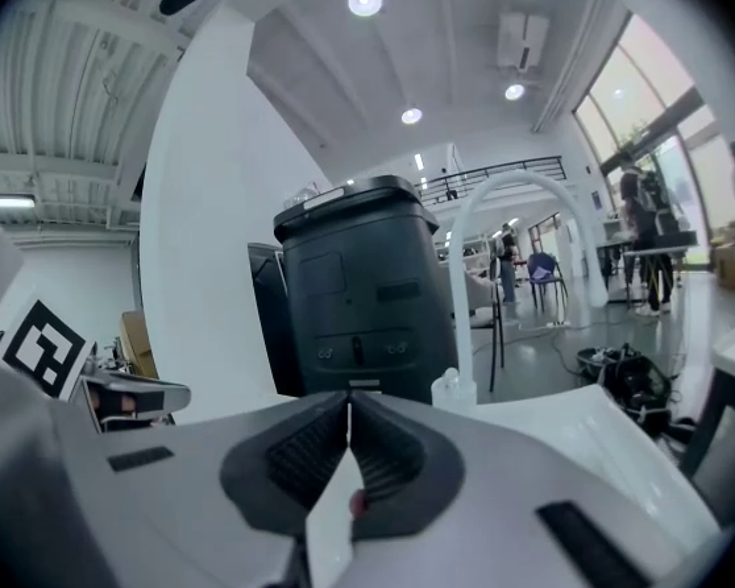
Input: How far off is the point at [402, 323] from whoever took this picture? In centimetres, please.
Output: I'd estimate 55.2 cm.
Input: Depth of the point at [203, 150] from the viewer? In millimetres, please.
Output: 353 mm, roughly.
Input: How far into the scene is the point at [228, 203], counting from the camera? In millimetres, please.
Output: Maybe 433 mm.
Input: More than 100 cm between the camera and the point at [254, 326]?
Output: no
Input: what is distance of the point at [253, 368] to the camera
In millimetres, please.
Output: About 449 mm.
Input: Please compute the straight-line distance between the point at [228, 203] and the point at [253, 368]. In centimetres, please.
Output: About 44.5 cm, straight-line.
